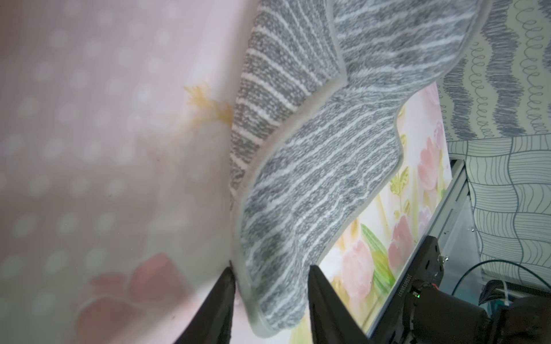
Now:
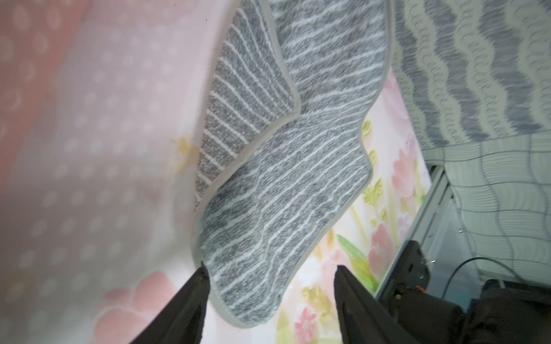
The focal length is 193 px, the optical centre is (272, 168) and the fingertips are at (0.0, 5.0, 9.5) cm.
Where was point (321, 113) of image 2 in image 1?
[365, 92]
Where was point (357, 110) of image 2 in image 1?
[406, 90]
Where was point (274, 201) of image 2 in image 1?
[301, 181]
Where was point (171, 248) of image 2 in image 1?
[180, 227]
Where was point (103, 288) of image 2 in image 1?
[89, 273]
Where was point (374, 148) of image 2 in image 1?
[405, 132]
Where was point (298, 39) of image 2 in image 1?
out of view
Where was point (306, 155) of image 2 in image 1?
[339, 130]
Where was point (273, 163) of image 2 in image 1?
[303, 135]
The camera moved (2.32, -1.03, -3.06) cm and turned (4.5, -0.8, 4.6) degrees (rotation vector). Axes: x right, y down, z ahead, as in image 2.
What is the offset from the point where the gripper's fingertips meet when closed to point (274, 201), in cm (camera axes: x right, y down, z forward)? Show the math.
In image 1: (301, 181)
Lens distortion: small
Without the rotation = (301, 181) rotated by (-4.5, 0.8, -4.6) degrees = (306, 194)
Shift in x = 306 - 274 = 32 px
Pixels from centre = 306 - 272 = 34 px
Depth = (focal length * move right - pixels from centre * move ahead) / shift = (193 * 2.32 - 34 * (-3.06)) / 32 = (447.76 - (-104.04)) / 32 = 551.8 / 32 = 17.2 cm
Right of the camera = (x - centre x) * depth / focal length = (274 - 272) * 17.2 / 193 = 0.2 cm
Down from the camera = (y - centre y) * depth / focal length = (201 - 168) * 17.2 / 193 = 2.9 cm
Offset = (right, down, depth) - fingertips = (0.2, 2.9, 17.2) - (0.0, 5.0, 9.5) = (0.2, -2.1, 7.7) cm
If I closed now, would that point be between the fingertips? no
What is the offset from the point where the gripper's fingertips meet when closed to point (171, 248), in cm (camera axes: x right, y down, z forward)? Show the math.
In image 1: (180, 227)
Lens distortion: small
Without the rotation = (180, 227) rotated by (-4.5, 0.8, -4.6) degrees = (186, 251)
Shift in x = 186 - 171 = 15 px
Pixels from centre = 186 - 272 = -86 px
Depth = (focal length * move right - pixels from centre * move ahead) / shift = (193 * 2.32 - (-86) * (-3.06)) / 15 = (447.76 - 263.16) / 15 = 184.6 / 15 = 12.3 cm
Right of the camera: about -6.4 cm
Down from the camera: about 4.8 cm
Offset = (right, down, depth) - fingertips = (-6.4, 4.8, 12.3) - (0.0, 5.0, 9.5) = (-6.4, -0.2, 2.8) cm
If I closed now, would that point be between the fingertips? no
